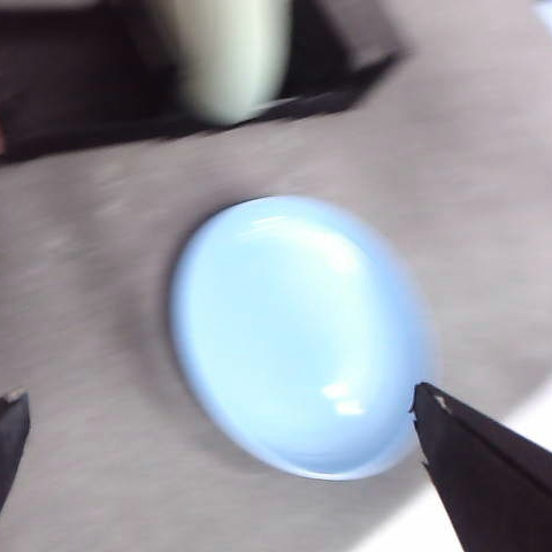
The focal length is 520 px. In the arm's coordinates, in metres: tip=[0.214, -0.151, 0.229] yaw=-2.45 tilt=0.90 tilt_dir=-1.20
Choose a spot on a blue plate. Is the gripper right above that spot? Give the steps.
Blue plate: pixel (300, 328)
Going straight down, the gripper lands at: (85, 489)
Offset right in the image: about 0.143 m
Offset up in the image: about 0.114 m
Image right, in the arm's axes = (cos(yaw), sin(yaw)) = (cos(-2.45), sin(-2.45)) = (-0.770, -0.638)
Image up, in the arm's axes = (-sin(yaw), cos(yaw)) = (0.638, -0.770)
Move = offset right * image right + offset up * image up = 0.143 * (-0.770, -0.638) + 0.114 * (0.638, -0.770) = (-0.037, -0.179) m
Target = tip + move = (0.214, -0.151) + (-0.037, -0.179) = (0.177, -0.330) m
Distance to move = sqrt((-0.037)^2 + (-0.179)^2) = 0.183 m
Lined up (within 0.02 m)? 0.183 >= 0.02, so no
